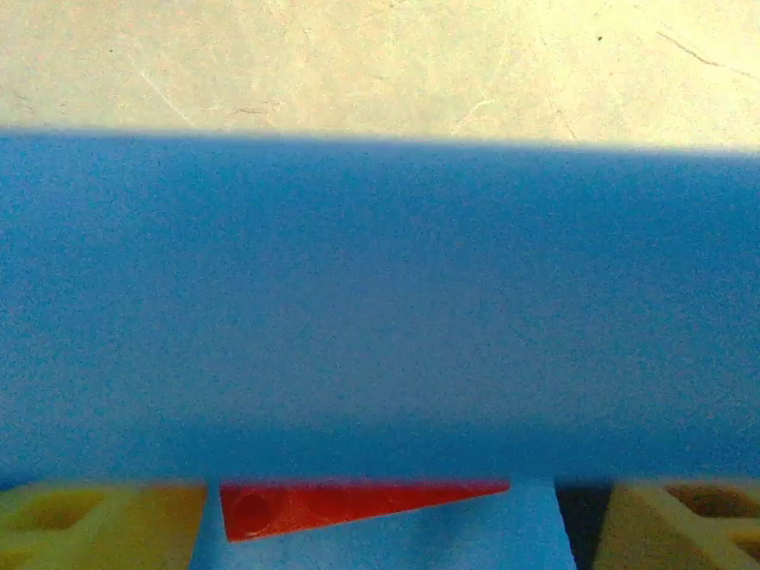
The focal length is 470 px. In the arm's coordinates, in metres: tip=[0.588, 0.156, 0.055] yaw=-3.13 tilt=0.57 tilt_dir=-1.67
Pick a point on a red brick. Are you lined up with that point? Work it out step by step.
Red brick: pixel (356, 506)
Going straight down, the gripper lands at: (373, 431)
Gap right in the picture ≈ -0.004 m
Gap up in the picture ≈ -0.010 m
Picture right, in the arm's axes = (cos(yaw), sin(yaw)) = (cos(-3.13), sin(-3.13)) = (-1.000, -0.012)
Picture up, in the arm's axes = (-sin(yaw), cos(yaw)) = (0.012, -1.000)
Move = gap right × picture right + gap up × picture up = -0.004 × (-1.000, -0.012) + (-0.010) × (0.012, -1.000) = (0.004, 0.010) m
New position = tip + move = (0.588, 0.156) + (0.004, 0.010) = (0.592, 0.166) m
Distance to move = √(0.004² + 0.010²) = 0.011 m
Lined up (within 0.02 m)? 0.011 < 0.02, so yes
